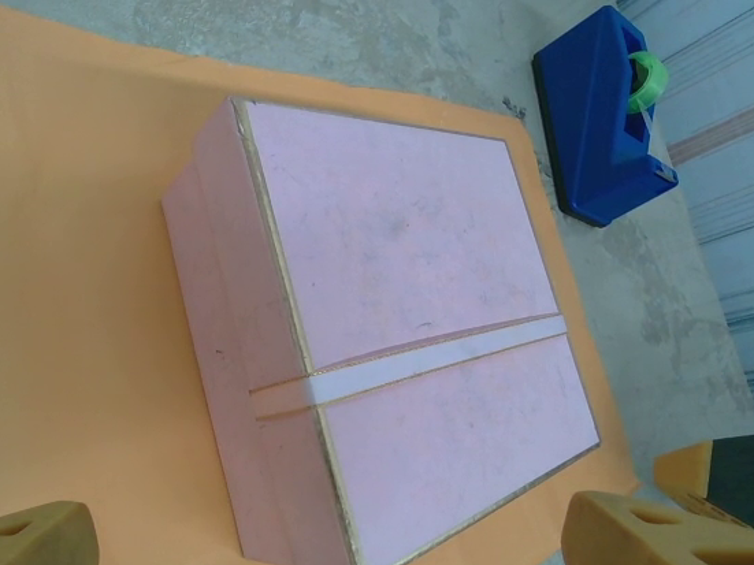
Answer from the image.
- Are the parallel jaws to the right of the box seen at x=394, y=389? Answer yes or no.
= No.
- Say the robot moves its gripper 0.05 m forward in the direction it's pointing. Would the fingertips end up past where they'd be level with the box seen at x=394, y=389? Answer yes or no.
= No.
